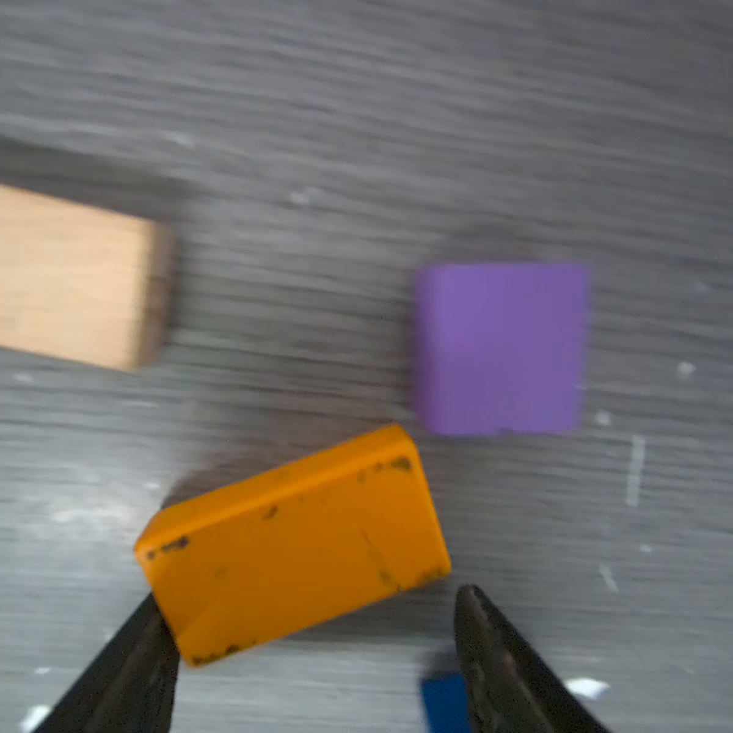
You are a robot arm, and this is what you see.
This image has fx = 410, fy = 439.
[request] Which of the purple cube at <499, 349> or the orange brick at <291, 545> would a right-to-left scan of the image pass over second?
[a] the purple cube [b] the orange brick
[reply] [b]
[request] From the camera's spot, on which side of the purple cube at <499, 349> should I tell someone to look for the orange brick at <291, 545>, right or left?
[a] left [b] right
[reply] [a]
